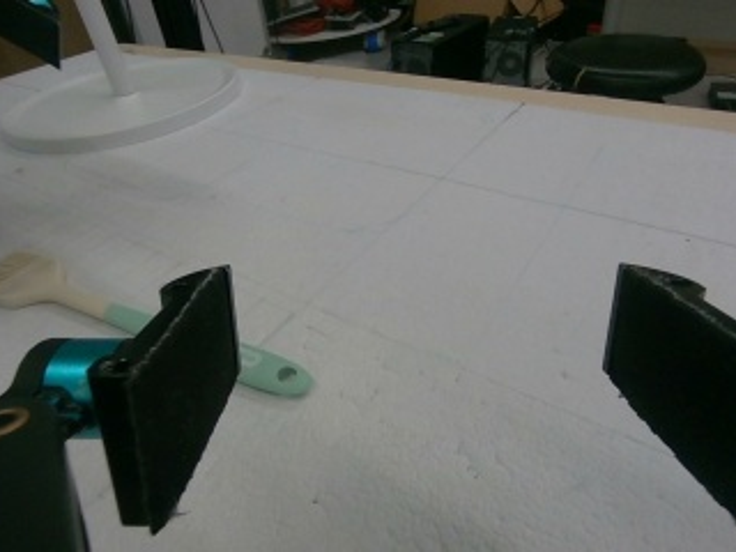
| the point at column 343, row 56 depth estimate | 231 centimetres. |
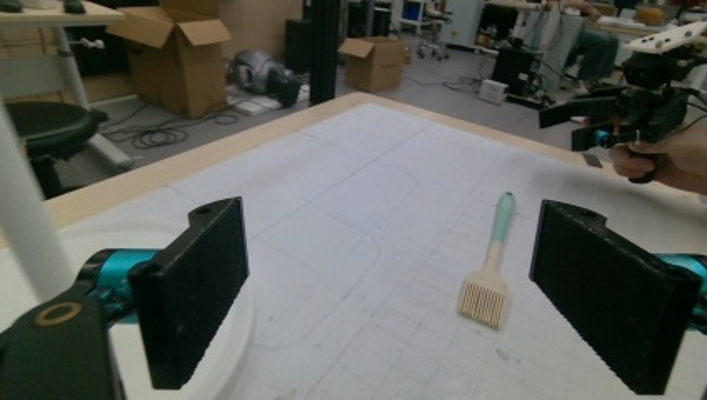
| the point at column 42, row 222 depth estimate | 17 centimetres. |
